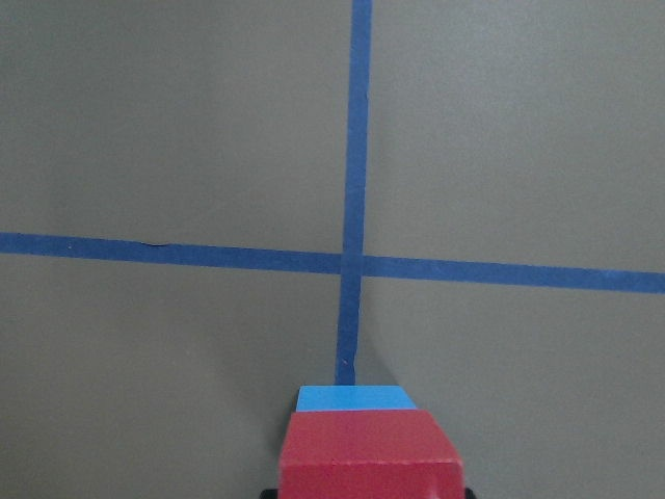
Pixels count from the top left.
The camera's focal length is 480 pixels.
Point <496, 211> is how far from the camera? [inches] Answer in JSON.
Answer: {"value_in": 9.4}
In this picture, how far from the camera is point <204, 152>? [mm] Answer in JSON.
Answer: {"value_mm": 238}
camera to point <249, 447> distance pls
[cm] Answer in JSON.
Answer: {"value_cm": 23.2}
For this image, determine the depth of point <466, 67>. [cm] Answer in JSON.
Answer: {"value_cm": 24.1}
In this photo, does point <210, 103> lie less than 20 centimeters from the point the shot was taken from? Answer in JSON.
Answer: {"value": false}
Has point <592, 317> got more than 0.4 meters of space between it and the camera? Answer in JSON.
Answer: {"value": false}
